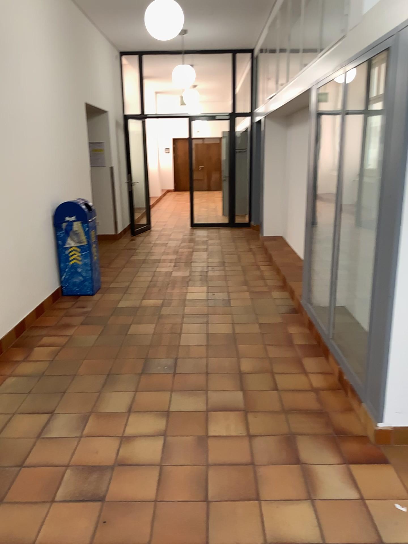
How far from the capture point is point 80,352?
145 inches

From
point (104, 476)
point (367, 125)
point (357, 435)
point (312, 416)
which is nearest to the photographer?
point (104, 476)

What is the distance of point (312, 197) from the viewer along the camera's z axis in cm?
418

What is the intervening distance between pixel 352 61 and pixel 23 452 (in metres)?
3.19

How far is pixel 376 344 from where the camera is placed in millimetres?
2562

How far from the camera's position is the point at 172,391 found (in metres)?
3.11

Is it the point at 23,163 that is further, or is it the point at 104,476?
the point at 23,163

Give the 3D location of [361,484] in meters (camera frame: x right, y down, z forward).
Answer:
(0.78, 1.08, 2.22)

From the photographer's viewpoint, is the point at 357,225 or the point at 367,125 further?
the point at 357,225

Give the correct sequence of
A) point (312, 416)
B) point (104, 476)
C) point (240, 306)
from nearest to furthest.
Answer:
point (104, 476) → point (312, 416) → point (240, 306)

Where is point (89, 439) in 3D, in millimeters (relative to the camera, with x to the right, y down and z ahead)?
(-654, 999, 2596)

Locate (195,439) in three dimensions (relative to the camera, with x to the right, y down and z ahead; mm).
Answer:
(-44, 995, 2584)

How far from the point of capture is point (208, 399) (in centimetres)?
300

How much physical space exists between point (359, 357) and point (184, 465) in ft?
4.85

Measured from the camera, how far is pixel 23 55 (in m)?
4.11

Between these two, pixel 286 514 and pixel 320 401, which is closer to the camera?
pixel 286 514

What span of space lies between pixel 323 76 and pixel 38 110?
9.08ft

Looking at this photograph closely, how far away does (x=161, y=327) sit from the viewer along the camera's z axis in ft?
13.7

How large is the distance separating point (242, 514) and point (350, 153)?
2.92 m

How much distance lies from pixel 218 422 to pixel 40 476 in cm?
103

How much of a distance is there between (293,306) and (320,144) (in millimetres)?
1670

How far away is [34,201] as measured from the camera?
174 inches

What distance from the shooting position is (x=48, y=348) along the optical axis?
379 cm
